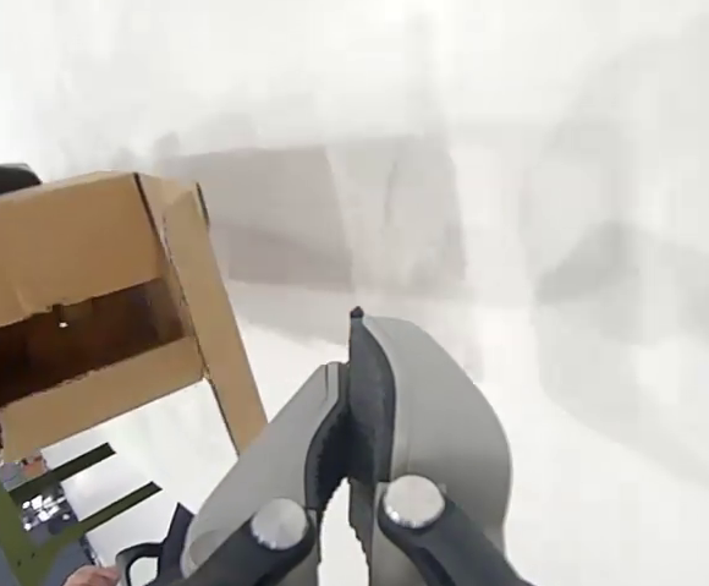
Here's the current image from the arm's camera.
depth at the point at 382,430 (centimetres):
9.3
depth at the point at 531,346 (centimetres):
16.5
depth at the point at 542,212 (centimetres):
14.6
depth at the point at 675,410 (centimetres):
13.6
